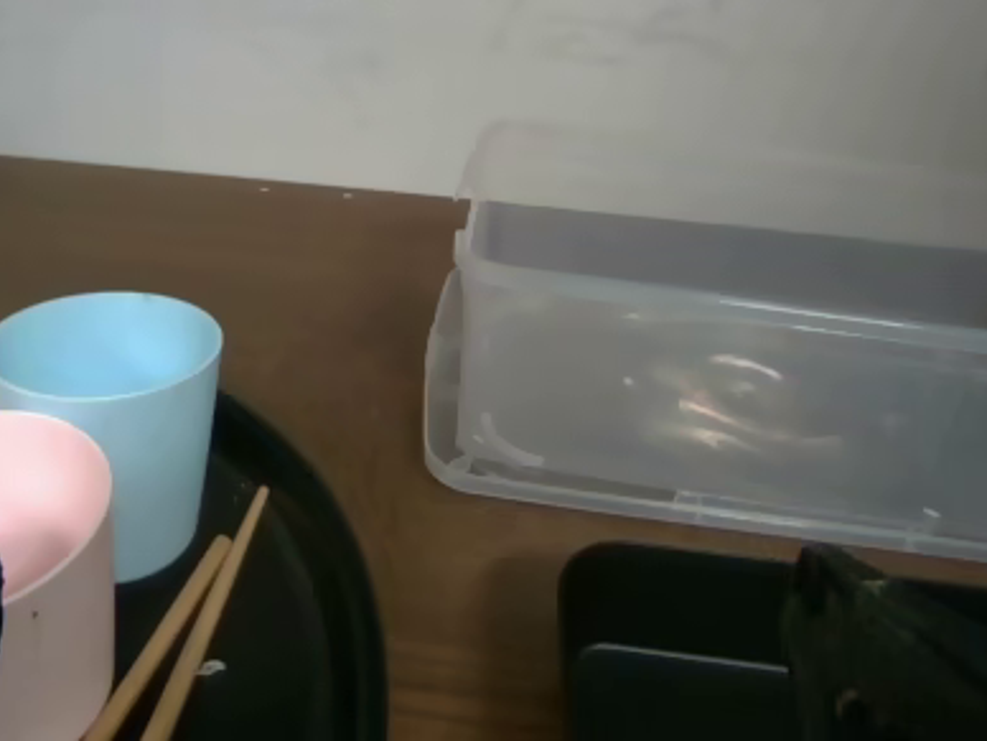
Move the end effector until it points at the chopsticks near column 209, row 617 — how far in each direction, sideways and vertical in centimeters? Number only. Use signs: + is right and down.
[-6, 15]

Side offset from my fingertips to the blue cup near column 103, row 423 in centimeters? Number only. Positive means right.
-9

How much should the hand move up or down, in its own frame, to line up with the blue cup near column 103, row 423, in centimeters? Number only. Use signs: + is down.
7

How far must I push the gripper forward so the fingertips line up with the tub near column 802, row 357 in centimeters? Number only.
19

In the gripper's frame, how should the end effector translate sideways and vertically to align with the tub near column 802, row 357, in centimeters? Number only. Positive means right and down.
[15, 8]

